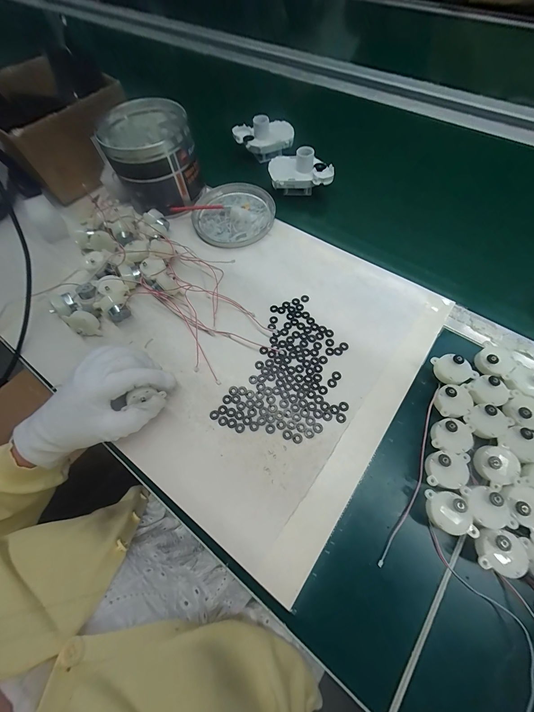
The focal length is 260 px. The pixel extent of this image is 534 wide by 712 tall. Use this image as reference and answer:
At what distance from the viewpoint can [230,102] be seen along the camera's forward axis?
0.902m

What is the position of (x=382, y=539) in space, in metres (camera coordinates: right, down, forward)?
(0.106, 0.168, 0.242)

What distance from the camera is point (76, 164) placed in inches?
18.33

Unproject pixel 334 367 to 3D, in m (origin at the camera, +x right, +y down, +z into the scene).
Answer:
(0.080, 0.014, 0.312)

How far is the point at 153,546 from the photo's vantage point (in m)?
0.278

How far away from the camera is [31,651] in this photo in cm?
15.1

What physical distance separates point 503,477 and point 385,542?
12.0 centimetres

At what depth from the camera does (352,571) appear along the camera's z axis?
235 mm

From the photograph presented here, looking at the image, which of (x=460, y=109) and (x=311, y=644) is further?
(x=460, y=109)

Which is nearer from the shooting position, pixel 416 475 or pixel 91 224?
pixel 416 475

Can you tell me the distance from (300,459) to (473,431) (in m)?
0.168

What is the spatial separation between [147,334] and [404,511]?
0.350m

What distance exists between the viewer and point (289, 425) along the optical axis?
287mm

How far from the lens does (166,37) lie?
2.357 ft

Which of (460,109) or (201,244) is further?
(460,109)

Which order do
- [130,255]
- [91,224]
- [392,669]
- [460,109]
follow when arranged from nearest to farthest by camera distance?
[392,669], [130,255], [91,224], [460,109]

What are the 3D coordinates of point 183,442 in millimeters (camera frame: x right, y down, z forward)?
(-90, 93, 284)

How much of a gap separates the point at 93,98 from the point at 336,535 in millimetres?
689

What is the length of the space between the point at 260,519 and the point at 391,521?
124mm

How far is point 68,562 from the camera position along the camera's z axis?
0.657 ft

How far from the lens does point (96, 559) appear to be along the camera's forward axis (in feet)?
0.703

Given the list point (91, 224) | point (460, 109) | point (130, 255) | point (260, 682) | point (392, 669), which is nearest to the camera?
point (392, 669)

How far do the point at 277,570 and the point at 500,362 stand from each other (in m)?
0.305
